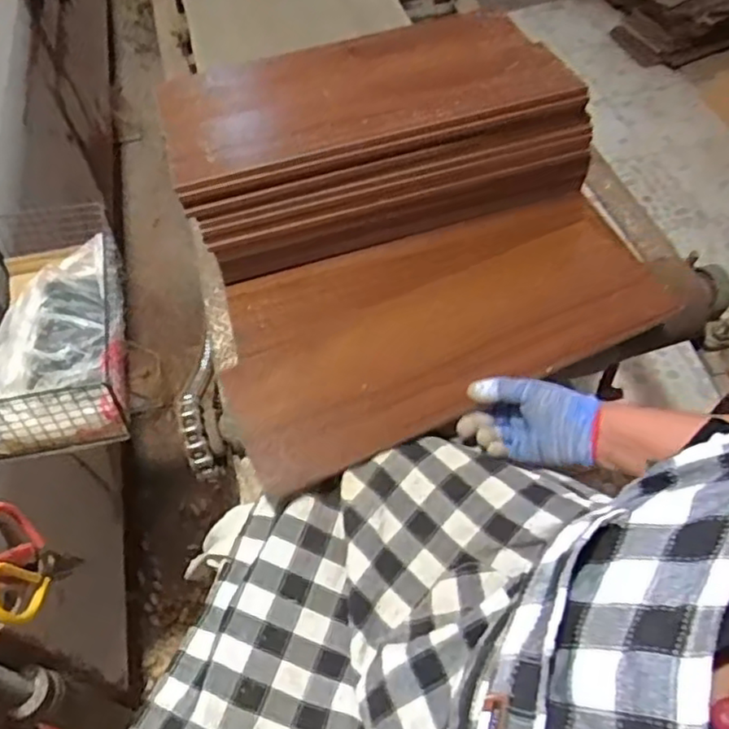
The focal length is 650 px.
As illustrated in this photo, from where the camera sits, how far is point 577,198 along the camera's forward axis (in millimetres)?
835

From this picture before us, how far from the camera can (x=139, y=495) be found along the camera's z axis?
57.63 inches

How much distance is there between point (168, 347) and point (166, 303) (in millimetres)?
140

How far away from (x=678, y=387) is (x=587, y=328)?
1021 millimetres

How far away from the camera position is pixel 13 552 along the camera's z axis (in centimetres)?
57.0

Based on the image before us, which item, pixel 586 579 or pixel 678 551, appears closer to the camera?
pixel 678 551

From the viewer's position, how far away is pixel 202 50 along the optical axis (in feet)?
4.39

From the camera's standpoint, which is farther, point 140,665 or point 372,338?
point 140,665

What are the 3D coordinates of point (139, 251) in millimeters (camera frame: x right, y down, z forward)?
(-669, -335, 1935)

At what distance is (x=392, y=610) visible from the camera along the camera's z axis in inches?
22.49

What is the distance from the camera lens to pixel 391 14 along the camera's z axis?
1351mm

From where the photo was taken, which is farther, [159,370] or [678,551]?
[159,370]

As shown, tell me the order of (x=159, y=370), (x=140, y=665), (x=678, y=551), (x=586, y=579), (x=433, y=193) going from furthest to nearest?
(x=159, y=370) > (x=140, y=665) > (x=433, y=193) > (x=586, y=579) > (x=678, y=551)

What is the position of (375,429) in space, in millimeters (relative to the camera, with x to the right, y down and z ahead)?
(11, 64, 642)

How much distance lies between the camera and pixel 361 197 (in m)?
0.76

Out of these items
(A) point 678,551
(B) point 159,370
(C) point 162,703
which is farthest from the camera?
(B) point 159,370

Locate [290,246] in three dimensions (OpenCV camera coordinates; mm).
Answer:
(-90, -142, 782)

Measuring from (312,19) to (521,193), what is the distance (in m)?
0.77

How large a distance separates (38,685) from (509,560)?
1.496ft

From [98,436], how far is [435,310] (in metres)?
0.37

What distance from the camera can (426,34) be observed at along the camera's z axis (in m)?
0.87

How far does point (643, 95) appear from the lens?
2.42m

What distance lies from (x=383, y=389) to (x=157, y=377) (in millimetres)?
1048
